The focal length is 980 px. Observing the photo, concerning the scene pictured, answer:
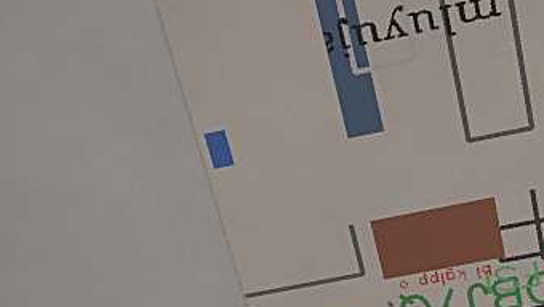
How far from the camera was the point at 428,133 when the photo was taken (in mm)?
220

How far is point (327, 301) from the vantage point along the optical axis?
0.24 metres

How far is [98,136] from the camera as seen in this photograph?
0.23 metres

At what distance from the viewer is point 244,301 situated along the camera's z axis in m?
0.24

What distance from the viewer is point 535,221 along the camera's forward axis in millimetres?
228

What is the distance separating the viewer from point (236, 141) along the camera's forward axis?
22.3 cm

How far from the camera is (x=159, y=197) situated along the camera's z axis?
231 mm

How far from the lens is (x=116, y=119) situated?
222 mm

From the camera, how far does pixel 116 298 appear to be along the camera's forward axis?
0.24 meters
